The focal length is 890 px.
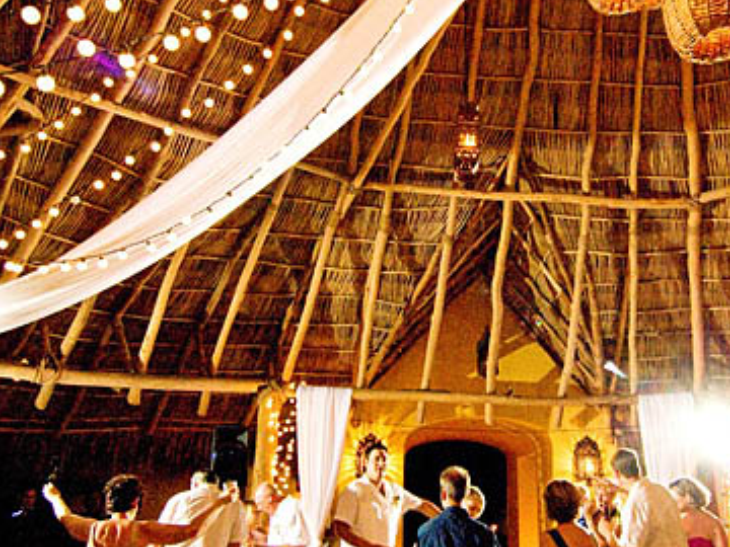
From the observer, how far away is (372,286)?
752cm

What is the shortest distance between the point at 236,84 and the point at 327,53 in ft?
9.50

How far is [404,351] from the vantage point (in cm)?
856

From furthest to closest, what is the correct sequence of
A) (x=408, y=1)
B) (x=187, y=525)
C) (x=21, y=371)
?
(x=21, y=371)
(x=187, y=525)
(x=408, y=1)

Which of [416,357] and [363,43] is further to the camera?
[416,357]

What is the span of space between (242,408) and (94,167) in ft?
10.2

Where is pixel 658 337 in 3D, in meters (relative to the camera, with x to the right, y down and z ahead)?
(2.63, 0.57, 7.79)

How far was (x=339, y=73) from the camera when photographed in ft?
10.0

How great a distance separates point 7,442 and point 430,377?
144 inches

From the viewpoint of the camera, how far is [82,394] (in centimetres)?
771

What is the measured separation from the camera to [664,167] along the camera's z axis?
22.6ft

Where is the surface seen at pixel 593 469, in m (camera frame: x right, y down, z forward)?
(2.17, 1.86, 8.30)

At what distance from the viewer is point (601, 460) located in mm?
8274

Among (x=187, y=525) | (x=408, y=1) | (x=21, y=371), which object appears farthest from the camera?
(x=21, y=371)

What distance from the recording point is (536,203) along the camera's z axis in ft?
24.9

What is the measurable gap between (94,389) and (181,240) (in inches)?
182

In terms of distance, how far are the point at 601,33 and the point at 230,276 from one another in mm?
3415

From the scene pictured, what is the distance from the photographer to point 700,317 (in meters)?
7.12

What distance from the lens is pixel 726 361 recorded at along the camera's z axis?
7.60 metres

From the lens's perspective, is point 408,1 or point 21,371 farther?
point 21,371

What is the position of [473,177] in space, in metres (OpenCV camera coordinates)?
(0.90, -0.79, 7.23)

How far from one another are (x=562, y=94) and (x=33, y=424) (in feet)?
16.7

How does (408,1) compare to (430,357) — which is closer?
(408,1)
